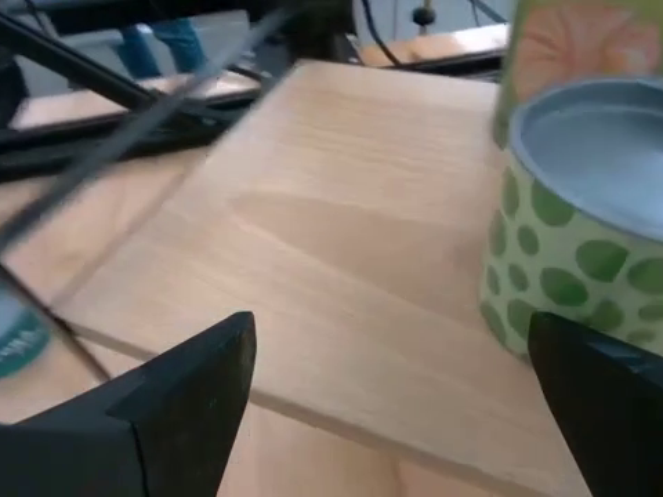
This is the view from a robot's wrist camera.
Which is further off, the point at (318, 456) or the point at (499, 148)?

The point at (318, 456).

Which is further off, the point at (203, 80) or the green-dotted can at (637, 227)?

The point at (203, 80).

Which is further off, the point at (118, 294) or the point at (459, 42)?

The point at (459, 42).

Which is further off, the point at (608, 206) or the point at (145, 144)?

The point at (145, 144).

How far is the point at (203, 80) to the point at (499, 148)?

5.1 inches.

I'm wondering how far the green-dotted can at (637, 227) is from the point at (145, 144).

18.7 inches.

